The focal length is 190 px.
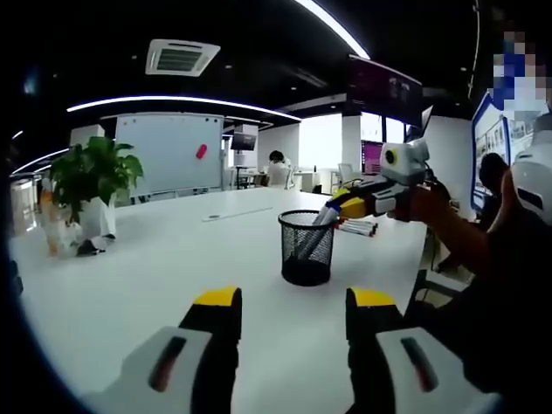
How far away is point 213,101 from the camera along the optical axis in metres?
3.73

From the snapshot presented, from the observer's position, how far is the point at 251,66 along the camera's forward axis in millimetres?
2581

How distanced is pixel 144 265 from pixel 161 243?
0.377 feet

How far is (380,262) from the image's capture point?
312 mm

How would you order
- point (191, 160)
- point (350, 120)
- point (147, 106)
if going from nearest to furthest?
point (191, 160) → point (147, 106) → point (350, 120)

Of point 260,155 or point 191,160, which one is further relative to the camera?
point 260,155

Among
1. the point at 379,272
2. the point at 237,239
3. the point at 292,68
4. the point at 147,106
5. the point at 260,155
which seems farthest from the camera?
the point at 260,155

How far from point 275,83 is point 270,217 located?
382.7 centimetres

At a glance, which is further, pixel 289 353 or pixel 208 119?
pixel 208 119

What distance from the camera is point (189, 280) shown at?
0.27m

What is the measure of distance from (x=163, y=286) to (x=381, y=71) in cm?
135.1

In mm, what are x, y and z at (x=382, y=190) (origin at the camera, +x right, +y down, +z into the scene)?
(186, -29, 283)

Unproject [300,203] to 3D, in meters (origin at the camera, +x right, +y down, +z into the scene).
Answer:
(0.116, -0.014, 0.859)

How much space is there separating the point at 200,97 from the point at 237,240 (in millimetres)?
4371

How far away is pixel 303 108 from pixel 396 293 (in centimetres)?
581.7

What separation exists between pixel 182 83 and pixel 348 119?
174.54 inches

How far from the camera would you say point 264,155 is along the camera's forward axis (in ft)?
21.79

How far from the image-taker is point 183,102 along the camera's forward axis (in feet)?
12.38

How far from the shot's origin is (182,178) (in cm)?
129.0

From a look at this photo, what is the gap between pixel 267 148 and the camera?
656.3 centimetres

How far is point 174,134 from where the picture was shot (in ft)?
3.82

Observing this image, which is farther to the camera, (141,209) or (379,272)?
(141,209)

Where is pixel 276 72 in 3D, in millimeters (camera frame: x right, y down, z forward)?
(-39, -2576, 2839)
